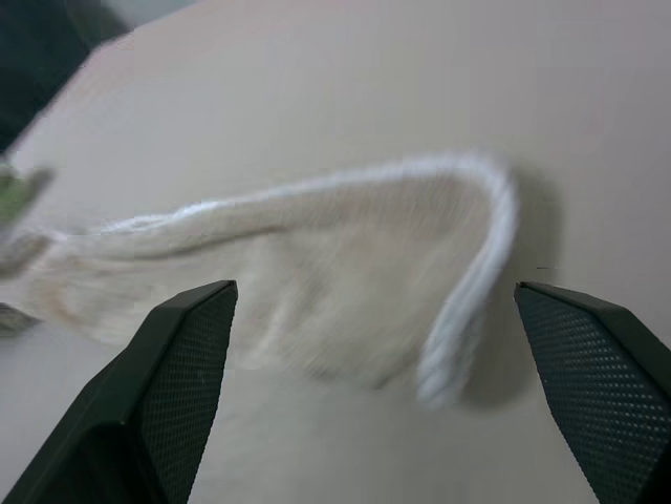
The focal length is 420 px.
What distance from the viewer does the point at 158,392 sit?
0.205ft

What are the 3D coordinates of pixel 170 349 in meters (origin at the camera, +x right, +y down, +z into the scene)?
(-0.025, 0.016, 0.066)

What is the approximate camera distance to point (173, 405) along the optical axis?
6.8 cm

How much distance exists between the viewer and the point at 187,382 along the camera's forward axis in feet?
0.240

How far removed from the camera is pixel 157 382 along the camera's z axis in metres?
0.062

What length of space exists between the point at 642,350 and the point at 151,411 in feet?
0.252

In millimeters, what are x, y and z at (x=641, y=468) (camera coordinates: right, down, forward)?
(47, 33, 62)

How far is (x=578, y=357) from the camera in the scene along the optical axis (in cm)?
7.8

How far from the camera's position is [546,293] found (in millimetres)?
91

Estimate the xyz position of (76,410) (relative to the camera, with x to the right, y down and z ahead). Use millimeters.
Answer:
(-37, 23, 60)

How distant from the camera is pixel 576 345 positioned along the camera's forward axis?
79 mm

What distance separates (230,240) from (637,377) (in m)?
0.201

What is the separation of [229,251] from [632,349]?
0.195 m

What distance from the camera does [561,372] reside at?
8.4 centimetres

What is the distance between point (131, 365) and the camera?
0.064 metres

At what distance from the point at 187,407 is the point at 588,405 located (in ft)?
0.236
